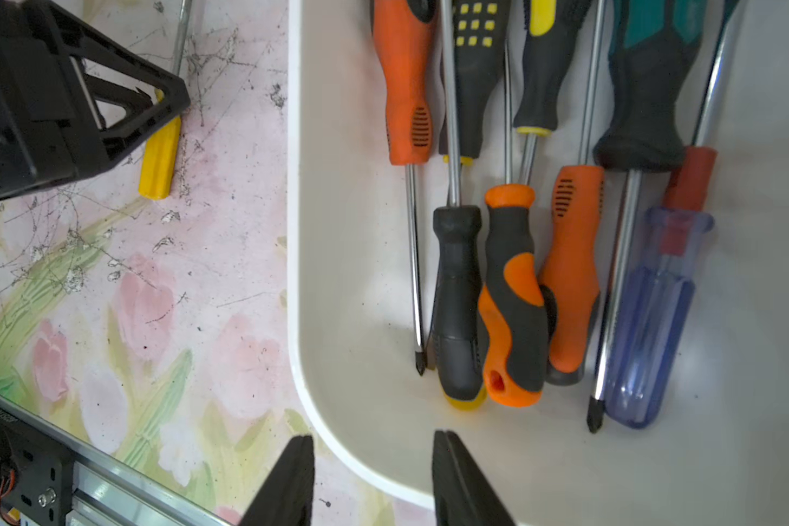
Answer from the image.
If the teal-and-black screwdriver at (654, 40) tows the orange-handled screwdriver at (402, 40) behind it, which way is the pair heading in the image, right or left?
Right.
Would a gripper entering from the left border of the photo reach the teal-and-black screwdriver at (654, 40) sooner than one entering from the right border?
No.
